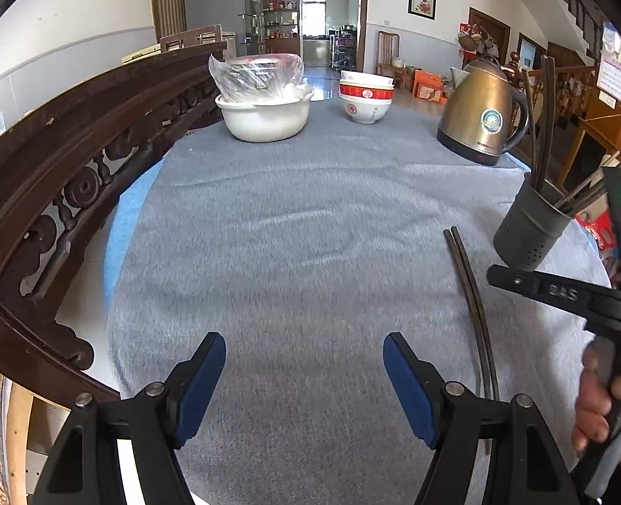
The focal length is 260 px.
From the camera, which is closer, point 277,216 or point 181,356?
point 181,356

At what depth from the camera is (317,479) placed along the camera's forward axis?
120mm

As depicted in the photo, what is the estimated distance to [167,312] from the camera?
0.668ft

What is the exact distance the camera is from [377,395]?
16.4 cm

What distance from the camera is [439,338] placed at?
7.71 inches

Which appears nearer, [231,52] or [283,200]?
[283,200]

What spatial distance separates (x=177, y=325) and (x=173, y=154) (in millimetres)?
351

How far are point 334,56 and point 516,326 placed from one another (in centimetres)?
509.9

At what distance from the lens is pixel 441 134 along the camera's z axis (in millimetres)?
481

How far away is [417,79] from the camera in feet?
10.601

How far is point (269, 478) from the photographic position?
0.119 m

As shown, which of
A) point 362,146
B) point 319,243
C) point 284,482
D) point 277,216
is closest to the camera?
point 284,482

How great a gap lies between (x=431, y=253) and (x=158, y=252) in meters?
0.296

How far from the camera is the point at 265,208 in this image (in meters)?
0.305

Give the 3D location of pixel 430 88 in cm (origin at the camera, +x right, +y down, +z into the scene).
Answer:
(187.9, -258.0, 322.5)

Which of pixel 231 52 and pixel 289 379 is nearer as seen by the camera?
pixel 289 379

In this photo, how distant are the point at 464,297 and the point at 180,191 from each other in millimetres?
373

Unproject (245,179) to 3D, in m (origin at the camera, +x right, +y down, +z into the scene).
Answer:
(-0.088, -0.101, 0.348)

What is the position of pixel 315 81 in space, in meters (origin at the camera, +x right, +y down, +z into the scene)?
(0.099, -2.718, 3.555)

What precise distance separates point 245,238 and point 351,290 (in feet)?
0.402

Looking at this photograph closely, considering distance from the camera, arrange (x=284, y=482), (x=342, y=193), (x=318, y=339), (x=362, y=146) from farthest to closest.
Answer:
1. (x=362, y=146)
2. (x=342, y=193)
3. (x=318, y=339)
4. (x=284, y=482)

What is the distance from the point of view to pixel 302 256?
25.5 cm

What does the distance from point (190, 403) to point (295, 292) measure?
0.161 metres
